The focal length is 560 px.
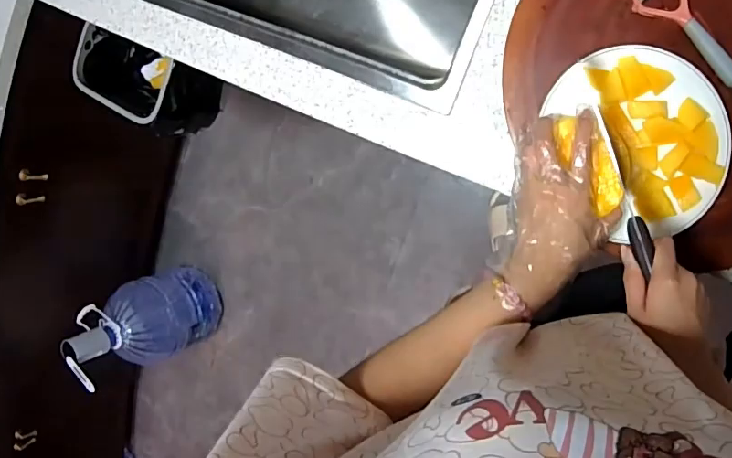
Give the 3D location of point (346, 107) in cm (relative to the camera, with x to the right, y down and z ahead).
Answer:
(-2.5, -14.1, 65.6)

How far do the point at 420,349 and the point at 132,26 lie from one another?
0.632 m

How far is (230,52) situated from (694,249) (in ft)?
1.988

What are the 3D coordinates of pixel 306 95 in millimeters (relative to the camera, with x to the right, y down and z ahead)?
(-75, -159, 668)

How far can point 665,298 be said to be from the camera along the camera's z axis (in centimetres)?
40.4

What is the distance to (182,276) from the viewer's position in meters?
1.620

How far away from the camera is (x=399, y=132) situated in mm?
634

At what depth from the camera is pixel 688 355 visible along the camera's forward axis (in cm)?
39.7

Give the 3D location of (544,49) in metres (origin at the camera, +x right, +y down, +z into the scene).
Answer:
(0.181, -0.185, 0.536)

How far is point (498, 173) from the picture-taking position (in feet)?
1.987

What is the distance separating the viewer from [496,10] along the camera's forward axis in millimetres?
583

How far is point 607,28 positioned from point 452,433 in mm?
443

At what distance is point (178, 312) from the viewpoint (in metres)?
1.511

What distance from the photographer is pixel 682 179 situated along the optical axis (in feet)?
1.629

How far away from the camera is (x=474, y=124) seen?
1.995ft
